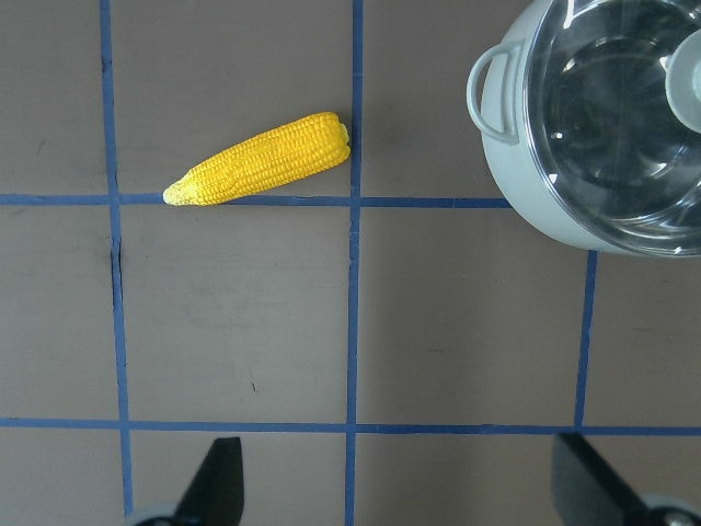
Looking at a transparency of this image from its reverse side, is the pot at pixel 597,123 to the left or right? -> Left
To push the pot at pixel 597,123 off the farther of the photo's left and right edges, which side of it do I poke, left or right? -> Right
